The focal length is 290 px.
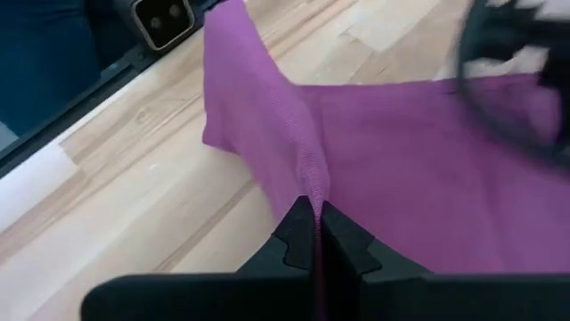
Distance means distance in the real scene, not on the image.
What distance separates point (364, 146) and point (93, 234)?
20.1 centimetres

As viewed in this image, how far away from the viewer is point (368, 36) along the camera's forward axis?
258 mm

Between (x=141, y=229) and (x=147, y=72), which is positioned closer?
(x=141, y=229)

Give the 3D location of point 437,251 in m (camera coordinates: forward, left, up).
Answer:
(0.181, -0.096, -0.057)

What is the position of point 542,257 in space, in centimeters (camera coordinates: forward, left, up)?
(17.7, -15.9, -5.9)

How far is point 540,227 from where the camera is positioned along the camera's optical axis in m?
0.18

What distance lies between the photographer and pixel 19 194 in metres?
0.21

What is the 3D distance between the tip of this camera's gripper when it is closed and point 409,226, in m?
0.11

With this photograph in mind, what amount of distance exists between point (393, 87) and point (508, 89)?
0.277 feet

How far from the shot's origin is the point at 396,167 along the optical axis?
0.673 feet

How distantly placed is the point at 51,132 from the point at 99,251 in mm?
105

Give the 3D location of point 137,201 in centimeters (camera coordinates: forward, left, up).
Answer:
(20.5, 10.6, -2.9)

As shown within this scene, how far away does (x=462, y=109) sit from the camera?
0.22 meters

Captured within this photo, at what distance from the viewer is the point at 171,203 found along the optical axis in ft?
0.67

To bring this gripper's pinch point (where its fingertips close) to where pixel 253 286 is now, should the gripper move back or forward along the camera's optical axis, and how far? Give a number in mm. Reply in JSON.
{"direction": "back", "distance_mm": 75}

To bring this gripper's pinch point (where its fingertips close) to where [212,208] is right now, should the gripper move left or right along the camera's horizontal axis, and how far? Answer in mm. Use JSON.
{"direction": "left", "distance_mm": 62}

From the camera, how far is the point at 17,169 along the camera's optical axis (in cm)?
21.2

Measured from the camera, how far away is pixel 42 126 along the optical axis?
0.740ft

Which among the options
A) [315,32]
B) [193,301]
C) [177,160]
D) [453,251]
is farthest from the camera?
[315,32]

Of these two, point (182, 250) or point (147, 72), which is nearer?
point (182, 250)

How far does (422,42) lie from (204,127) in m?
0.20

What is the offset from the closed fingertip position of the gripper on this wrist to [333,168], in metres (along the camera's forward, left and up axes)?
(0.098, -0.024, 0.013)

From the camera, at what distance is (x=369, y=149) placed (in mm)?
212

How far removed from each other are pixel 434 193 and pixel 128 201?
214 millimetres

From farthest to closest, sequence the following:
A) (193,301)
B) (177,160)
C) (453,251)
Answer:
(177,160)
(453,251)
(193,301)

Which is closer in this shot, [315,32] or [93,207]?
[93,207]

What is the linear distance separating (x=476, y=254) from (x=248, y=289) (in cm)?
19.5
